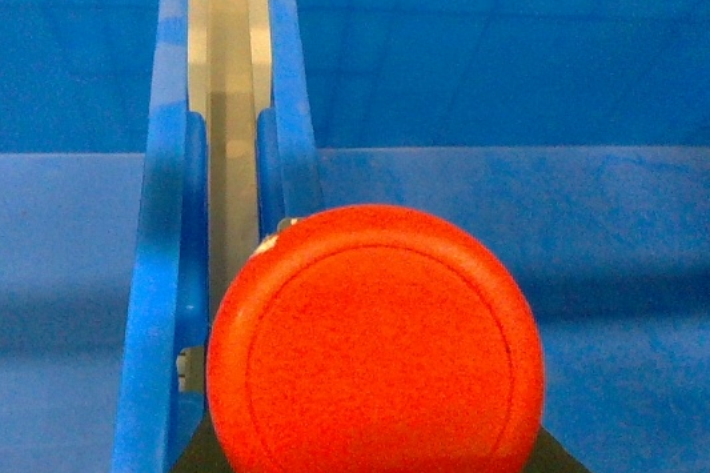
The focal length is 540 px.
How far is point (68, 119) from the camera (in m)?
0.367
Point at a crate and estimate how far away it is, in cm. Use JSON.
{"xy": [35, 225], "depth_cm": 36.4}
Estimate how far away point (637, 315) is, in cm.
38.0
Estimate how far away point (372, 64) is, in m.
0.356
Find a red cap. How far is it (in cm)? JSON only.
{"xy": [374, 355], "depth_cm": 6.4}
